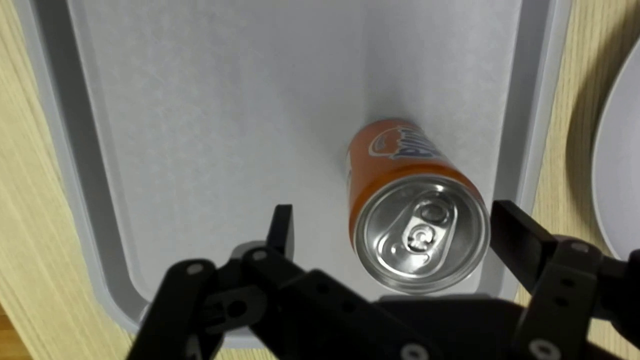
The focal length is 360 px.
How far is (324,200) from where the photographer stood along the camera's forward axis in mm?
254

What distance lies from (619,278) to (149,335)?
0.13 metres

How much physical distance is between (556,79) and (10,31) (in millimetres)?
330

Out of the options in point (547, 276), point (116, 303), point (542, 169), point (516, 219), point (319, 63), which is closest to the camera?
point (547, 276)

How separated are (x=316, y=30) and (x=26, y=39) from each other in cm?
17.0

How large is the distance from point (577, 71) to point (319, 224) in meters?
0.19

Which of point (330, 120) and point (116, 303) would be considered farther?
point (116, 303)

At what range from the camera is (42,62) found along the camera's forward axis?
217 mm

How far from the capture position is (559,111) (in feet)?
0.76

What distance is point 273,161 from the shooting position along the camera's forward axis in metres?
0.25

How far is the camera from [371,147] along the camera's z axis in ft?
0.61

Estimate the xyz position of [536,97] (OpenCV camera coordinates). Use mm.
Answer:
(123, -45, 212)

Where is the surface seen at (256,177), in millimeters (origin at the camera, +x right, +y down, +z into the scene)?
(-46, 1, 251)

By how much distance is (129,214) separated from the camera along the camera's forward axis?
26.5 centimetres

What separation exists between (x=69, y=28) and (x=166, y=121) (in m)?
0.08

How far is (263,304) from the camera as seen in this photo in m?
0.11

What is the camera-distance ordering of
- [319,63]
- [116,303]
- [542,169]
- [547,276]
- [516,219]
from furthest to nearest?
[116,303] > [542,169] > [319,63] > [516,219] > [547,276]

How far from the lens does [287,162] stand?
0.25 meters

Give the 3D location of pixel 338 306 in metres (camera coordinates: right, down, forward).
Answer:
(0.003, 0.030, 0.083)

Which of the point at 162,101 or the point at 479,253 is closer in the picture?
the point at 479,253

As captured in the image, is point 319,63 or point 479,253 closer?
point 479,253

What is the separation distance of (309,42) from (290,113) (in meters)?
0.04

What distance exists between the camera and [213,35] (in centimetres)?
22.1
